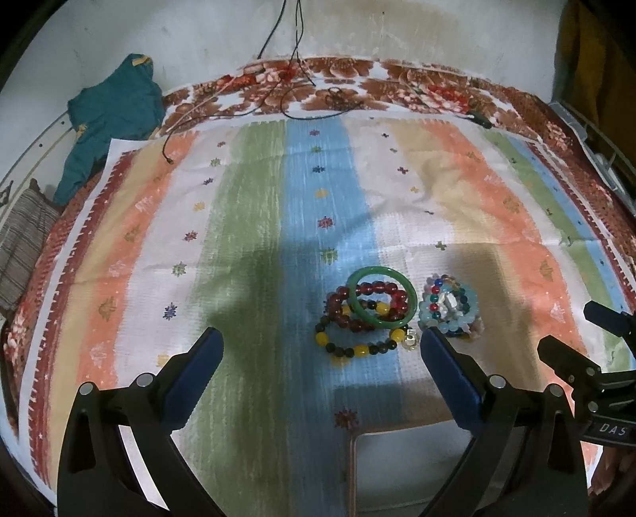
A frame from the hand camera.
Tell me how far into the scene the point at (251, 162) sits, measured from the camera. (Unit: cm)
about 38.3 cm

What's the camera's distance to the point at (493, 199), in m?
about 0.327 m

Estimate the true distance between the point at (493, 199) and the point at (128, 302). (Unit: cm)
about 56.5 cm

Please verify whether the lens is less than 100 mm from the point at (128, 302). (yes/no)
no

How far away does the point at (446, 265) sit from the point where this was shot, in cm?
about 26.2 cm

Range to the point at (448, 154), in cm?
about 39.7 cm

